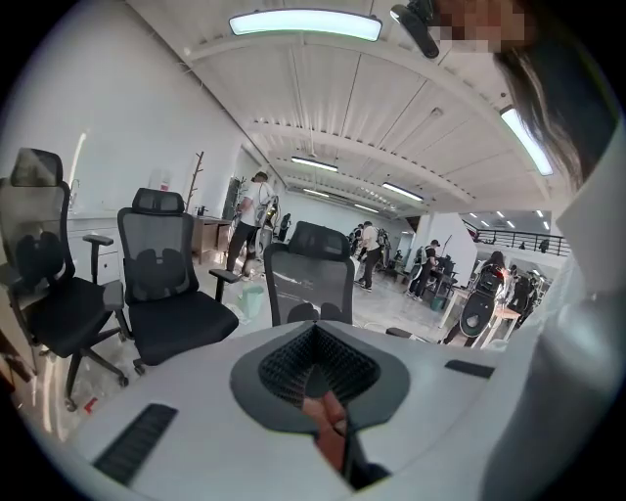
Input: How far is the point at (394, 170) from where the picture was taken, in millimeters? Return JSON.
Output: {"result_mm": 3094}
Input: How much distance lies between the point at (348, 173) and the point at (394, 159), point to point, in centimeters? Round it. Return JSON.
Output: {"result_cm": 180}
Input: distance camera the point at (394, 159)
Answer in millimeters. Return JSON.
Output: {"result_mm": 2525}
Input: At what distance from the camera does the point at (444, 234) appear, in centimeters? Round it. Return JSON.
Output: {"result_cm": 393}
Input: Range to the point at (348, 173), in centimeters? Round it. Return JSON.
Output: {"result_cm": 416}
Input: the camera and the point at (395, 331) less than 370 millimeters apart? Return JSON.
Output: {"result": false}
